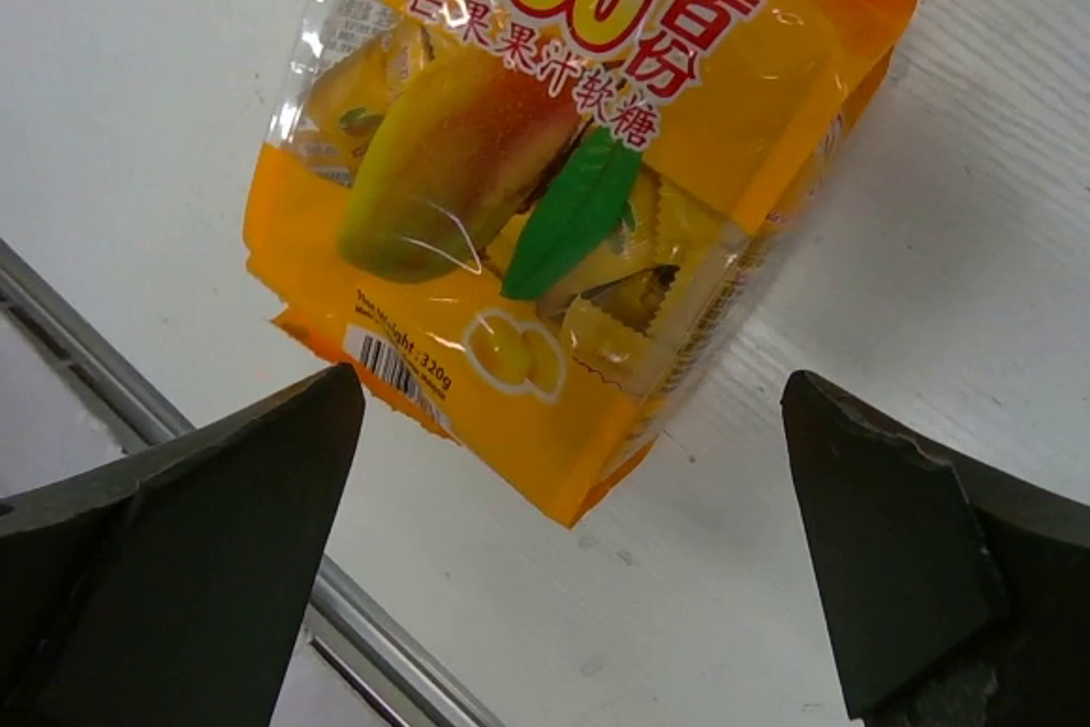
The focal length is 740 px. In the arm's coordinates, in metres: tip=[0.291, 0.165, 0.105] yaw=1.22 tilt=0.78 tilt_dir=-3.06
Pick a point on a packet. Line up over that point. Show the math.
Packet: pixel (587, 62)
Spot straight below the gripper: (623, 351)
Gap right in the picture ~ -0.008 m
Gap up in the picture ~ 0.066 m
Picture right, in the arm's axes = (cos(yaw), sin(yaw)) = (cos(1.22), sin(1.22)) = (0.344, 0.939)
Picture up, in the arm's axes = (-sin(yaw), cos(yaw)) = (-0.939, 0.344)
Move = gap right * picture right + gap up * picture up = -0.008 * (0.344, 0.939) + 0.066 * (-0.939, 0.344) = (-0.065, 0.015) m
Goal = tip + move = (0.291, 0.165) + (-0.065, 0.015) = (0.226, 0.180) m
Length of the move = sqrt((-0.065)**2 + 0.015**2) = 0.067 m
Lined up before the move (within 0.02 m)? 0.067 >= 0.02, so no
